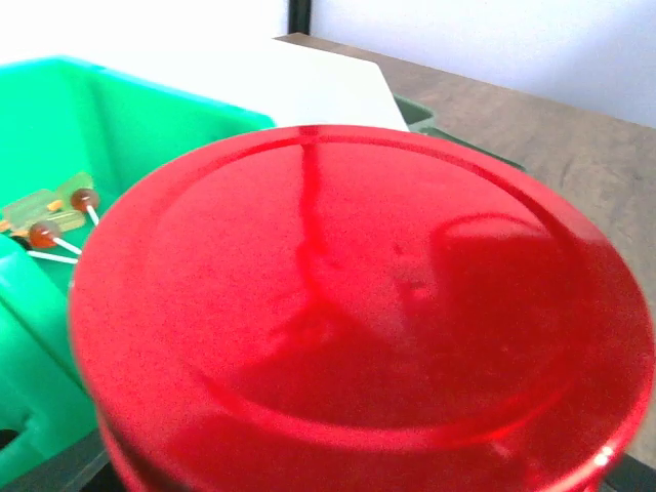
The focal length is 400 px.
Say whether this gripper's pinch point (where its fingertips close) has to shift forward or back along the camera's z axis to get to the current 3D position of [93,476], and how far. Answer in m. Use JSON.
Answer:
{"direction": "back", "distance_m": 0.042}

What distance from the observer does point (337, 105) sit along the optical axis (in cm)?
28.3

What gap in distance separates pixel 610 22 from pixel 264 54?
1.427 ft

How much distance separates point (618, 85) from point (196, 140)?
53.6 centimetres

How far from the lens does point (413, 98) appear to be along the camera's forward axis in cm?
45.8

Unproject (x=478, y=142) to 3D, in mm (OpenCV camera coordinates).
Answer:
(138, -101, 379)

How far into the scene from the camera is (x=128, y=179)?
237 mm

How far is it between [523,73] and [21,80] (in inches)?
22.03

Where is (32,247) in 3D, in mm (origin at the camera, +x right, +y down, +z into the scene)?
(-153, -1, 203)

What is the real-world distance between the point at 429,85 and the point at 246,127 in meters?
0.392

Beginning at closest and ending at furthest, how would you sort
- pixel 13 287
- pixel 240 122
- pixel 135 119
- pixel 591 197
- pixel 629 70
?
pixel 13 287 < pixel 240 122 < pixel 135 119 < pixel 591 197 < pixel 629 70

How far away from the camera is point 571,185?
33.2 cm

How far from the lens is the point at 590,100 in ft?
1.683

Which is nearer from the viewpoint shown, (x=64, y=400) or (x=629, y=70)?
(x=64, y=400)

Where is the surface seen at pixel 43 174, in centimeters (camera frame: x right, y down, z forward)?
(-16.5, -4.3, 22.6)

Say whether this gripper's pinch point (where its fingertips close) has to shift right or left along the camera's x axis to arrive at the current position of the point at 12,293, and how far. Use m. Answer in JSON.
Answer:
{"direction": "left", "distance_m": 0.079}

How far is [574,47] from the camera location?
49.7 cm

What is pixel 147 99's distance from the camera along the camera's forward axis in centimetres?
19.8

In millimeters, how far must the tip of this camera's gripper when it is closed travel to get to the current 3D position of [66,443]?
68

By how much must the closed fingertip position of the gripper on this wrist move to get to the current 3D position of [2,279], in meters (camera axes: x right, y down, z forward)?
(-0.080, -0.028, 0.001)

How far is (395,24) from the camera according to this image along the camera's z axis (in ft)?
1.983

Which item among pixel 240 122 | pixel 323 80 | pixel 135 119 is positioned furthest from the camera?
pixel 323 80

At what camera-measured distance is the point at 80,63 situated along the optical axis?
212mm

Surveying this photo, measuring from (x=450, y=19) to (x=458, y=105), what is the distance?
18.9 centimetres

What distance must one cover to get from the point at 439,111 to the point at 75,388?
421mm

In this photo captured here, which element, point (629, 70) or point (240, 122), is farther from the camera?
point (629, 70)

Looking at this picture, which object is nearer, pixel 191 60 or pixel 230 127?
pixel 230 127
